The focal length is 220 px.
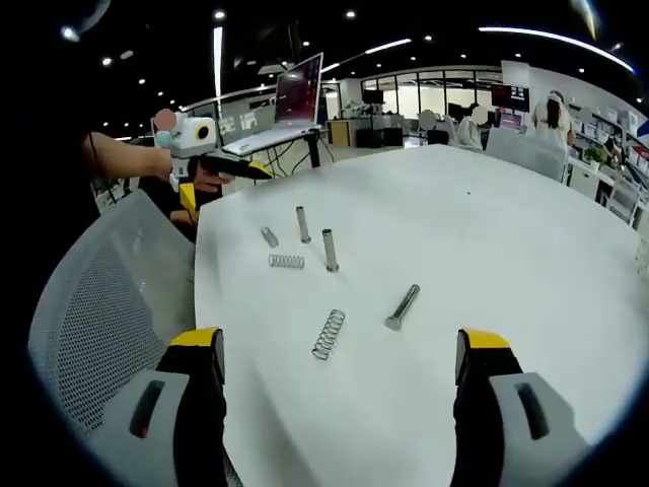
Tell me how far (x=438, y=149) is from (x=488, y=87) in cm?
565.2

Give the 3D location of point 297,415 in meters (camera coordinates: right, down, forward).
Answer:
(-0.029, 0.142, 0.129)

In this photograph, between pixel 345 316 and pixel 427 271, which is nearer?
pixel 345 316

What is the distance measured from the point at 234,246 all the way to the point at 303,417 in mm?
308

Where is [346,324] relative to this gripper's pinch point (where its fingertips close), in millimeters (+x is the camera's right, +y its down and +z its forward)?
(9, 24, 81)

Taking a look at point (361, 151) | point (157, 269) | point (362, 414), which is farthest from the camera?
point (361, 151)

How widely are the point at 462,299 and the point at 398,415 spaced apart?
0.475 ft

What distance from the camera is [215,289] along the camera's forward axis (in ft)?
0.876

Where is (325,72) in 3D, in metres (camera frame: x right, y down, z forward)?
(-0.242, -4.869, 4.888)

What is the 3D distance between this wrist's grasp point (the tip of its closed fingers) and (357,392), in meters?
0.068

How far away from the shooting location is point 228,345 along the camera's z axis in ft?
0.626

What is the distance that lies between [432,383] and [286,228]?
1.097 feet

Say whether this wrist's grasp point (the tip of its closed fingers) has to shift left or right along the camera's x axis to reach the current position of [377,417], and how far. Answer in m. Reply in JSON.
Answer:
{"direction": "right", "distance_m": 0.030}

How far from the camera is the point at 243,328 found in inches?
8.31

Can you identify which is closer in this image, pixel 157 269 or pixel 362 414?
pixel 362 414

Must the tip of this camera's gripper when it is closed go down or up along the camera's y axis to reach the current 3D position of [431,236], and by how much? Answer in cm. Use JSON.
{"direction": "up", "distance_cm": 6.6}

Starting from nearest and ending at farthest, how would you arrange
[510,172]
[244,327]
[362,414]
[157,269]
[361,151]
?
[362,414] < [244,327] < [157,269] < [510,172] < [361,151]

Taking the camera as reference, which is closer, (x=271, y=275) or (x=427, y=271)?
(x=427, y=271)

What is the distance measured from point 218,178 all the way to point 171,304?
225 mm

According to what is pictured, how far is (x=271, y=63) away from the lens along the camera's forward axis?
377.0cm

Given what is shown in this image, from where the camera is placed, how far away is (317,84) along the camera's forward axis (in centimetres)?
49.8

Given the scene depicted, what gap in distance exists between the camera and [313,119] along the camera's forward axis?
0.550m

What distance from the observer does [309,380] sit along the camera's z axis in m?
0.157

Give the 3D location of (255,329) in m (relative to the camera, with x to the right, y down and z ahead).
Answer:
(-0.085, 0.097, 0.209)

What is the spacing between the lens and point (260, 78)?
434.8cm

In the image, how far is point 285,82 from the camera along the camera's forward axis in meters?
0.648

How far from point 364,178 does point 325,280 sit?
0.398m
